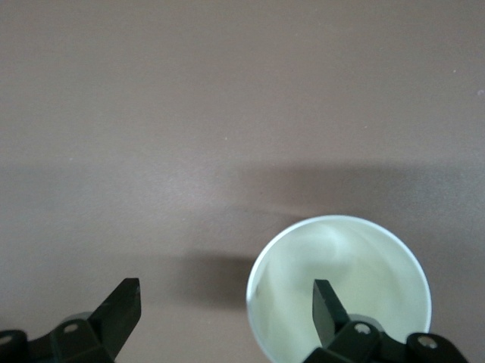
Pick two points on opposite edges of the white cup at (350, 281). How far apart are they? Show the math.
Actual size: about 10.9 cm
Edge pixels: (247, 302), (420, 267)
Apparent size = sqrt((420 - 247)^2 + (302 - 267)^2) = 177 px
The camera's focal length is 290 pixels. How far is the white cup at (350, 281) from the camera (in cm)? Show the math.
Distance from the camera = focal length * actual size / apparent size = 290 * 10.9 / 177 = 17.9 cm
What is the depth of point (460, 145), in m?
0.201
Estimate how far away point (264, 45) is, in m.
0.215
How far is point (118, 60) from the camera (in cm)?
22.5
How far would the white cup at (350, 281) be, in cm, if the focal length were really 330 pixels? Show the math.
Distance from the camera = focal length * actual size / apparent size = 330 * 10.9 / 177 = 20.3 cm
